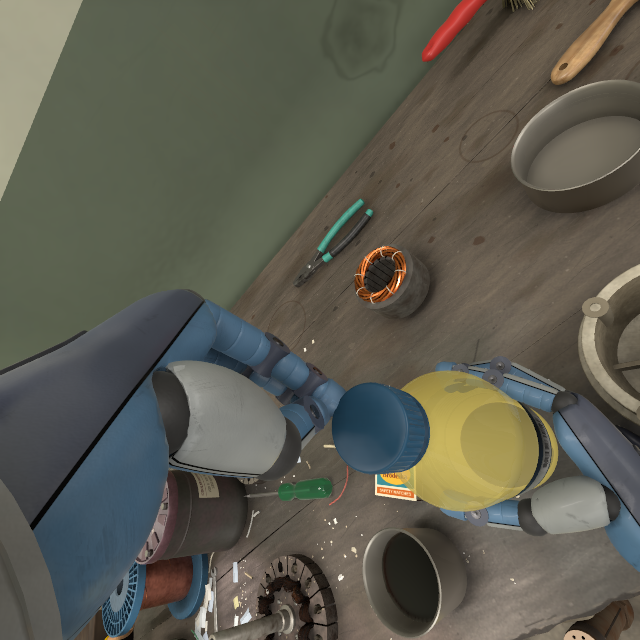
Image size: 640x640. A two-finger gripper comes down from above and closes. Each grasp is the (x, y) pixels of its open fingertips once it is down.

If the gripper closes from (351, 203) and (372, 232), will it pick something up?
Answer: No

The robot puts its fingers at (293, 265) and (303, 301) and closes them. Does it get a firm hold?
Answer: No

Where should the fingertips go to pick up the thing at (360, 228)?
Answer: [[323, 233], [340, 264]]

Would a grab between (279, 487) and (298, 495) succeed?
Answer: No

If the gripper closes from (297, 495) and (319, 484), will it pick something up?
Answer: No

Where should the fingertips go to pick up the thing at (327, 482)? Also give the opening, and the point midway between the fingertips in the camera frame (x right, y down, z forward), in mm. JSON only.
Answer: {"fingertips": [[307, 472], [308, 508]], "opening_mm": 43, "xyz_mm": [-16, 223, 467]}

